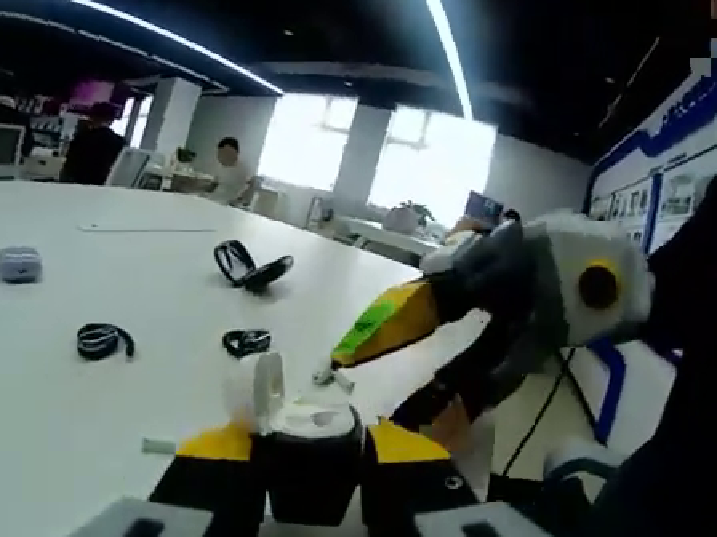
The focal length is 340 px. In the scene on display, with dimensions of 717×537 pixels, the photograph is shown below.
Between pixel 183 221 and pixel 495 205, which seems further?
pixel 495 205

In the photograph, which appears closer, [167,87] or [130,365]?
[130,365]

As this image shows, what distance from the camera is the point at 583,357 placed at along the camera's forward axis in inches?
89.91

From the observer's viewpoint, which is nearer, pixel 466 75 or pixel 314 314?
pixel 314 314

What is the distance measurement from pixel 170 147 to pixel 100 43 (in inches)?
98.65

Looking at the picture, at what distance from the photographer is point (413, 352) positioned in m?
0.347

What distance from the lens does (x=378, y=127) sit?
4836 millimetres

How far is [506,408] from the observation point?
68.02 inches

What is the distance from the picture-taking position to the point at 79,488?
0.079 metres

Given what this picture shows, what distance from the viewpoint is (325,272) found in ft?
1.897

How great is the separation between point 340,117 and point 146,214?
4.965 metres

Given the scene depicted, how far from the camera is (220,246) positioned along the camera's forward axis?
0.383 metres

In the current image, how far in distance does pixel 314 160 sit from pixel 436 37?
2872 millimetres

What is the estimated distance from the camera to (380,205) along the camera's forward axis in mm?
4907

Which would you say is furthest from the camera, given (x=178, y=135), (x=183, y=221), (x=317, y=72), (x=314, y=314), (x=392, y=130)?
(x=178, y=135)

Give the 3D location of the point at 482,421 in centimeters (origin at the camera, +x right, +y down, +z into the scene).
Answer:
(10.5, 12.3, 24.3)

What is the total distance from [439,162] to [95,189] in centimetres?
452.5

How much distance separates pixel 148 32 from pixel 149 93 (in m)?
2.270

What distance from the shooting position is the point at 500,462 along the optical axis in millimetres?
1222

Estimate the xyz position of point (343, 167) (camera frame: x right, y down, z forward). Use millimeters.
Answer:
(-209, -1550, 5005)

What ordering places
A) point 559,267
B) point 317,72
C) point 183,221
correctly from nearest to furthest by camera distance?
point 559,267, point 183,221, point 317,72

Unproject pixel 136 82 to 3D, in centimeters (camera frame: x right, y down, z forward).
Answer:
(-428.8, -379.3, 490.9)

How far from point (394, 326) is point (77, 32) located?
570.1 centimetres
